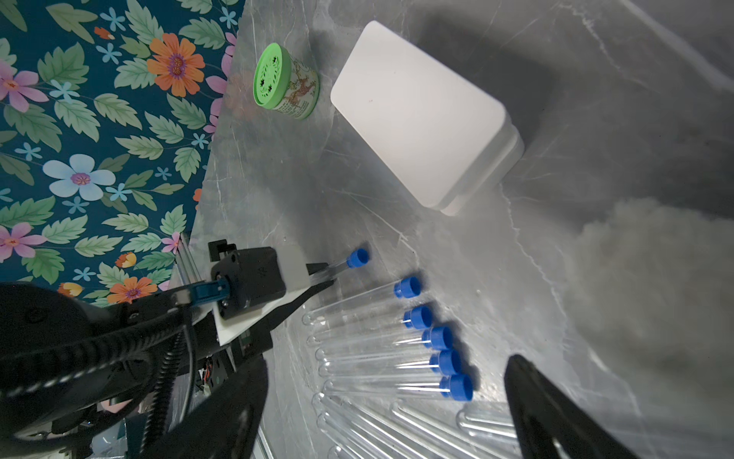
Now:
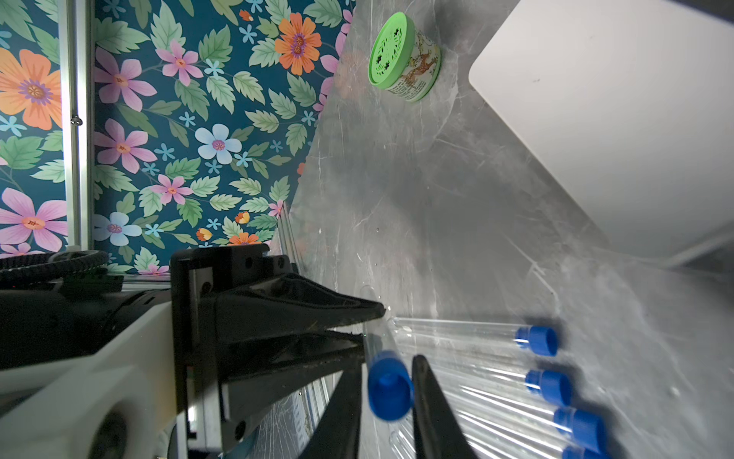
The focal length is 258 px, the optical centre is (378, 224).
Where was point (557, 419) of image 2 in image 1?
[423, 338]
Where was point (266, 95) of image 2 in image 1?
[142, 119]
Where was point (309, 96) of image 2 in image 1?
[197, 118]
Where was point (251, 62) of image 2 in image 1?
[118, 84]
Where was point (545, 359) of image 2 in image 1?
[414, 300]
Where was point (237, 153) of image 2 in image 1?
[110, 185]
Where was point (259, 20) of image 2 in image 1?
[123, 39]
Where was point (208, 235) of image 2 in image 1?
[76, 290]
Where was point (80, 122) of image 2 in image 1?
out of view
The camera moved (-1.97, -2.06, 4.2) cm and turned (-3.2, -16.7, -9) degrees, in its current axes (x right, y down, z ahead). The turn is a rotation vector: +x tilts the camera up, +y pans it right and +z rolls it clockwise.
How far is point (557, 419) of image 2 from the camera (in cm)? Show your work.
Same point in image 1: (423, 338)
Lens distortion: small, but non-square pixels can throw off triangulation
Depth ≈ 14.3 cm
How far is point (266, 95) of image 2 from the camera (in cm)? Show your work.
Same point in image 1: (142, 119)
Lens distortion: small, but non-square pixels can throw off triangulation
Depth ≈ 57.1 cm
